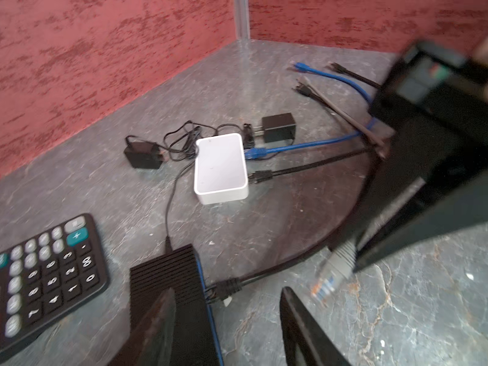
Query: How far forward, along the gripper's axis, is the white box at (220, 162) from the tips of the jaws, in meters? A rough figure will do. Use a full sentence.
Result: The forward offset of the white box at (220, 162) from the gripper's fingertips along the tool axis is 0.21 meters.
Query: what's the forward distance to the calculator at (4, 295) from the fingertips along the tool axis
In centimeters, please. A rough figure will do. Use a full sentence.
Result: For the fingertips to be even with the calculator at (4, 295), the arm must advance 8 centimeters.
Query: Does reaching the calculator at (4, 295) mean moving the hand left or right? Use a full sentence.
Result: In the photo, the calculator at (4, 295) is found to the left of the gripper.
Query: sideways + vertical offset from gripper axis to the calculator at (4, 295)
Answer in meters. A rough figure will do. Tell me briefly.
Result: Move 0.23 meters to the left and 0.10 meters down.
